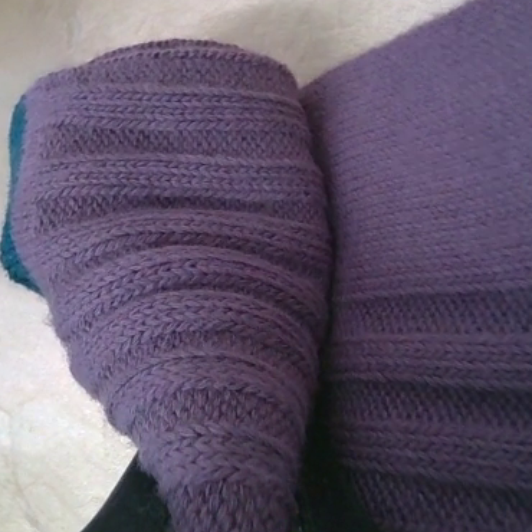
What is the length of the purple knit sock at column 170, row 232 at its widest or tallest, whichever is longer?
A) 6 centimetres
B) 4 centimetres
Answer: A) 6 centimetres
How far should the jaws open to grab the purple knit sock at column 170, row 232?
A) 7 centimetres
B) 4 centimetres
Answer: B) 4 centimetres
